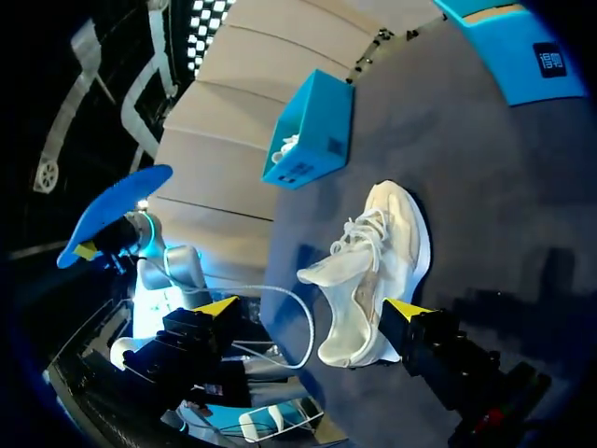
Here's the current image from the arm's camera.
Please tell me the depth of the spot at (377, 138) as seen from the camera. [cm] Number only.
38.6
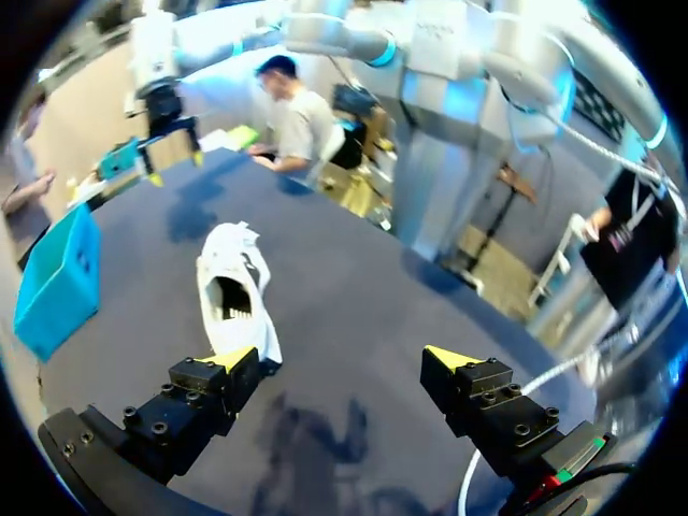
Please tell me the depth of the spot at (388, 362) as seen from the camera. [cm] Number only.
30.5
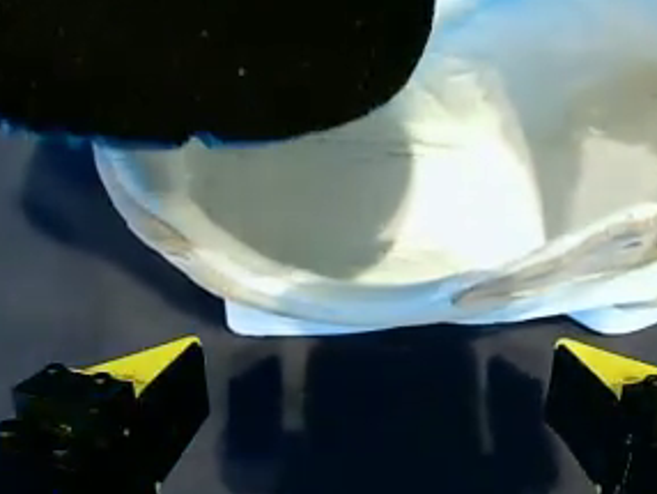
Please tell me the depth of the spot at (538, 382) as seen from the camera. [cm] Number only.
18.0
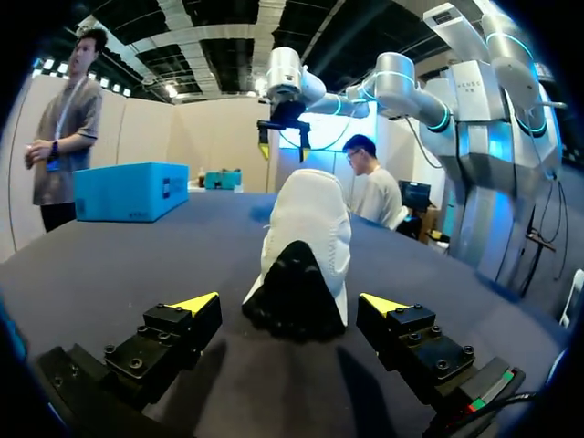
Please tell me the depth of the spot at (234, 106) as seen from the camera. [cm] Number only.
209.8
